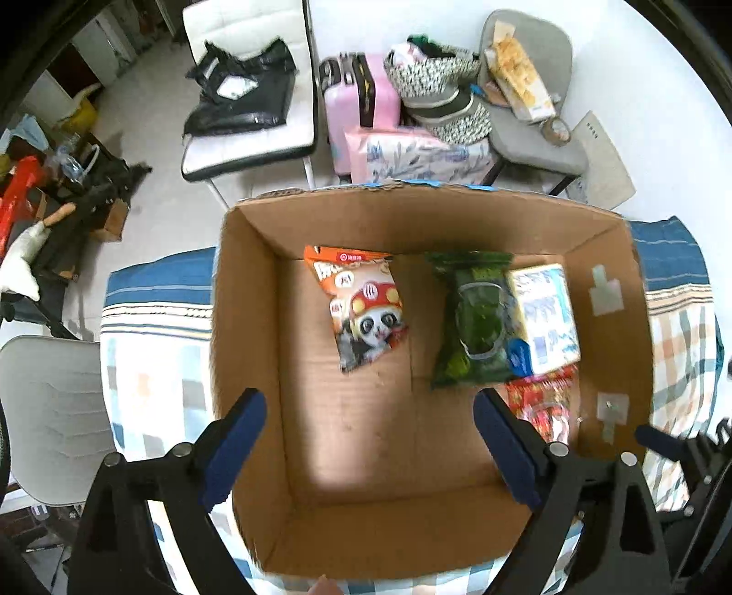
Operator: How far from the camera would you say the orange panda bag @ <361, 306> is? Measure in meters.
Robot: Depth: 0.210 m.
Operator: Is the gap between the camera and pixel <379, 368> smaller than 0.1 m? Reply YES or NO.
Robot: NO
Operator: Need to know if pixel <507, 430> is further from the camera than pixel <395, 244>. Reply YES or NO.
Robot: NO
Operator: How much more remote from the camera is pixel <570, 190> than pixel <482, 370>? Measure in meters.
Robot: Depth difference is 0.588 m.
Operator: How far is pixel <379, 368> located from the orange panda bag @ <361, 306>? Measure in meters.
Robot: About 0.068 m apart.
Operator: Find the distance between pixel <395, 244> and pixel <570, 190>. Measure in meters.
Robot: About 1.015 m apart.
